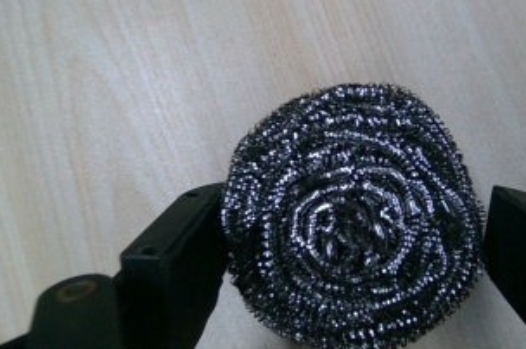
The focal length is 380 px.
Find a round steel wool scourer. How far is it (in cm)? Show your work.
Location: (352, 218)
Edge pixels: (301, 96), (396, 347)
Apparent span = √((396 - 301)² + (347 - 96)²) = 268 px
Real span ≈ 5.6 cm
Depth = focal length · real span / apparent span = 380 · 5.6 / 268 = 7.9 cm
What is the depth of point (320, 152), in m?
0.075
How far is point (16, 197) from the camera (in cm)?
11.8
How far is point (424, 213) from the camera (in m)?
0.074
